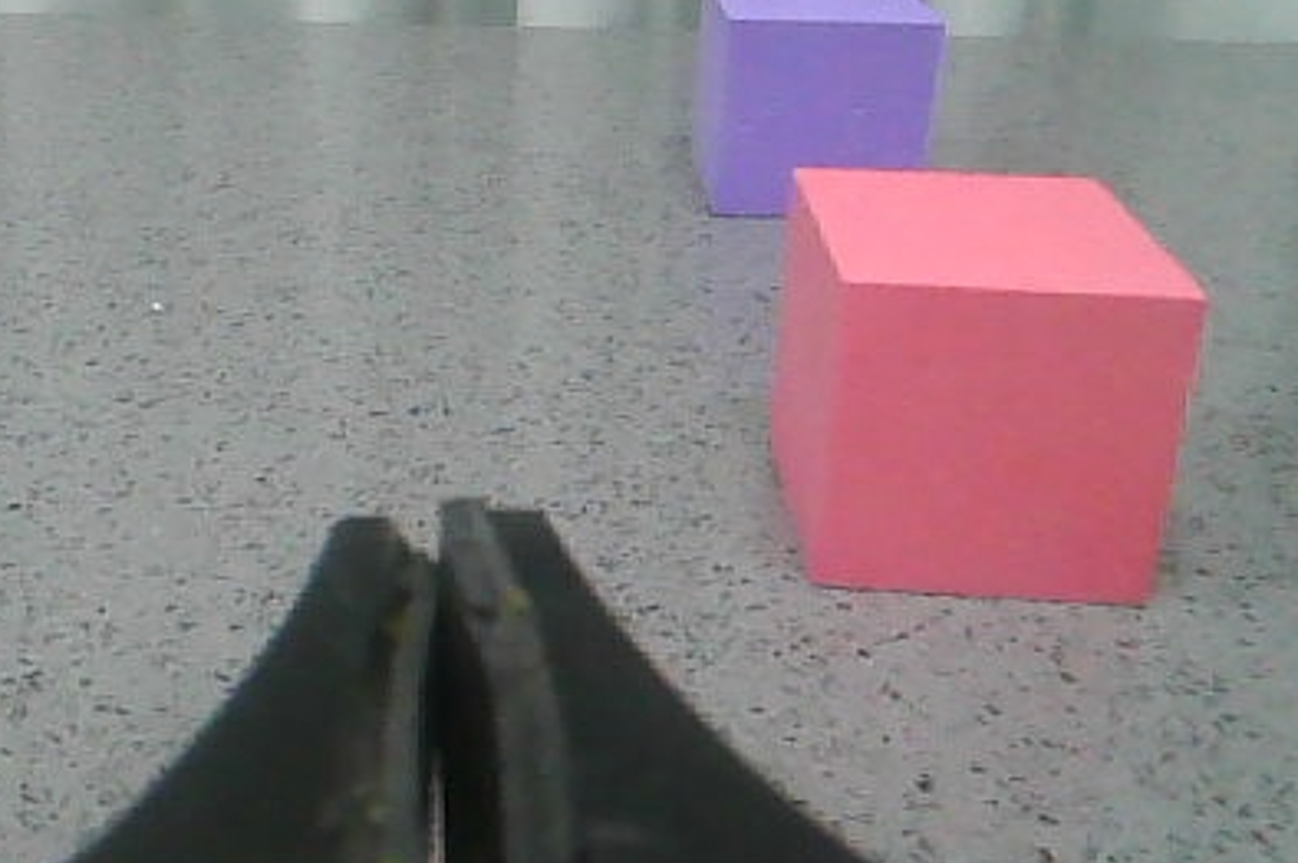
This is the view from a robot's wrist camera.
object width the red-pink cube located at x=989, y=334 = 0.074 m
the red-pink cube located at x=989, y=334 depth from viewpoint = 0.271 m
